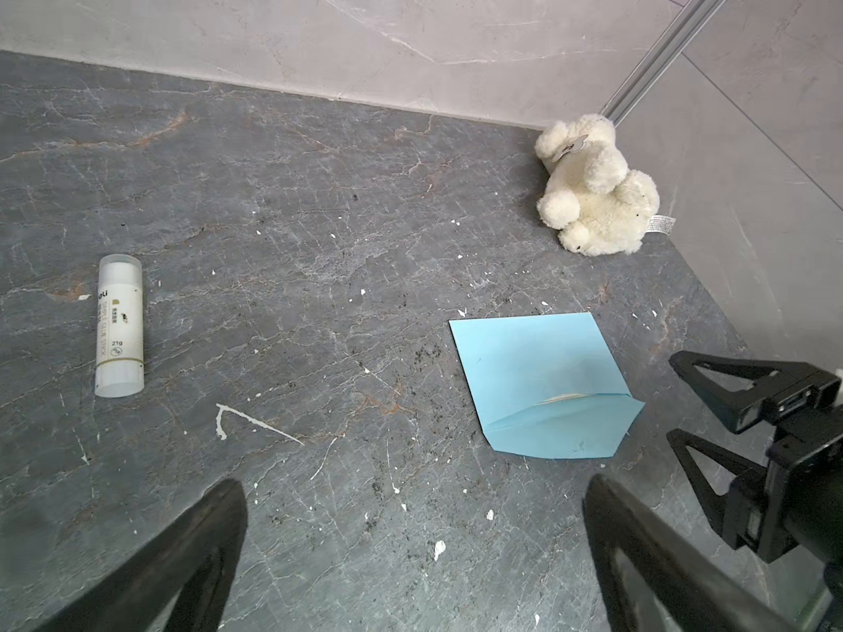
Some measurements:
The along-axis distance from the fingertips to the white glue stick works out to 148 millimeters.
Measured sideways from the fingers, the position of the white glue stick is 201 millimeters to the left.
